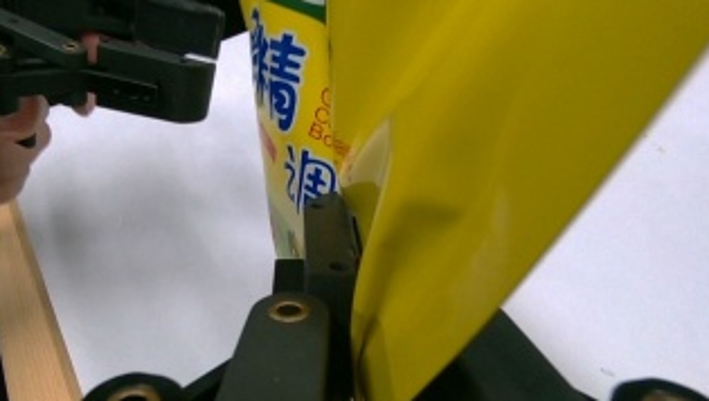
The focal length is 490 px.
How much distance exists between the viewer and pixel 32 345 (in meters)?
0.22

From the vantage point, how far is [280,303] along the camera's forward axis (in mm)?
77

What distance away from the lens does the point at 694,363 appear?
19.5cm

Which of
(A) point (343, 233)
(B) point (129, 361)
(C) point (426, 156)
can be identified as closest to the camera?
(C) point (426, 156)

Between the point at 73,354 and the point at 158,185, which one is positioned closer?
the point at 73,354

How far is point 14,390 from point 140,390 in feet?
0.66

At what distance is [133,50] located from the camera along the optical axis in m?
0.16

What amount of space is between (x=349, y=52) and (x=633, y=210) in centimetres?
21.9

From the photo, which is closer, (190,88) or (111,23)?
(190,88)

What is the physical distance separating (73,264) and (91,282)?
0.02 meters

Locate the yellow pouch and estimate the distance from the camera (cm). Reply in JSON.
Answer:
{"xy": [485, 116], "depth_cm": 5.4}

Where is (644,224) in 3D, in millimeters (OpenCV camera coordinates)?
(139, 12, 250)

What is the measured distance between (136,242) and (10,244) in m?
0.08

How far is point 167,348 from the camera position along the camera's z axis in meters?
0.21

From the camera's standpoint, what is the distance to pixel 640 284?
0.733 ft

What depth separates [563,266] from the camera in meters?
0.23

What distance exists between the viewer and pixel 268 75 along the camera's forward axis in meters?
0.13

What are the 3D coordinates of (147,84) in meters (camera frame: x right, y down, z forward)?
(-0.071, -0.039, 0.161)
